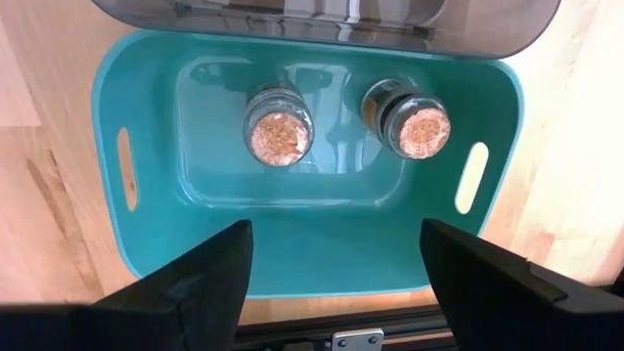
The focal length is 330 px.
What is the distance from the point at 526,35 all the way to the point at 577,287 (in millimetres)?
132

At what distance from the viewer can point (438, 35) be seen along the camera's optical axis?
0.665 feet

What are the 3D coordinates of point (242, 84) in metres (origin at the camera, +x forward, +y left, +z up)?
(0.219, 0.046, 0.060)

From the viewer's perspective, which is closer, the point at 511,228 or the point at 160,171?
the point at 160,171

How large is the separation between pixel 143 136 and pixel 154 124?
1.7 cm

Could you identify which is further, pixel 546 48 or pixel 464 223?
pixel 546 48

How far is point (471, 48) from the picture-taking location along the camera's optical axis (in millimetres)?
170

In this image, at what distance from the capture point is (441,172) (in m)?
0.23

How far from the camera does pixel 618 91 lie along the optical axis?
0.27 m

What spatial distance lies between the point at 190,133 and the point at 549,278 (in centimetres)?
21.3

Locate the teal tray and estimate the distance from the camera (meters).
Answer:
[144,250], 0.185 meters

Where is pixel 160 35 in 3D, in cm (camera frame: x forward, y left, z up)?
(14.1, 6.5, 6.0)

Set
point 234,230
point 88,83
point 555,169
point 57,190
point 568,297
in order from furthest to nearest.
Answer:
point 555,169
point 57,190
point 88,83
point 234,230
point 568,297

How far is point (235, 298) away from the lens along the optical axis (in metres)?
0.09

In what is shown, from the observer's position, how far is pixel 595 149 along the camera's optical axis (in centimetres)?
29.3

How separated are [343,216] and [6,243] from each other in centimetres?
26.2

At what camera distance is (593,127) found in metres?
0.28

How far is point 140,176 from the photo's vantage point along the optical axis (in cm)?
18.5
